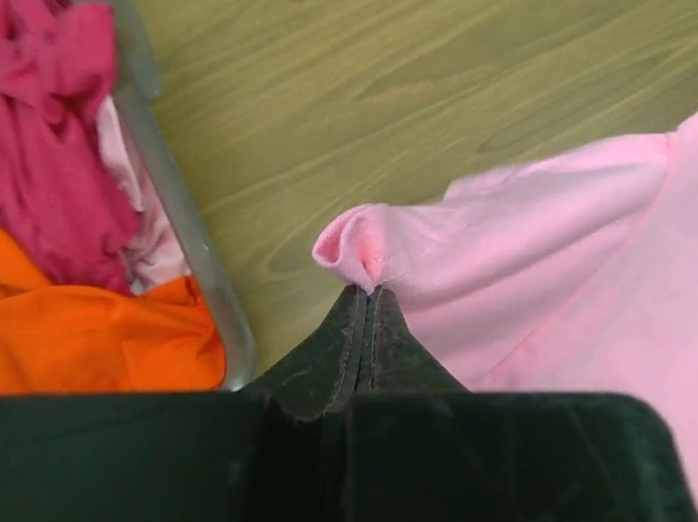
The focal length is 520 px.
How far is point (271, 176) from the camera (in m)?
0.337
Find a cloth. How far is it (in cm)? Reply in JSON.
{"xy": [37, 53], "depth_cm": 26.1}
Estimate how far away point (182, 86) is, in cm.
35.4
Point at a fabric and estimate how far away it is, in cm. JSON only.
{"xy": [155, 260], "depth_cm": 28.6}
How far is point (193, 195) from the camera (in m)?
0.335
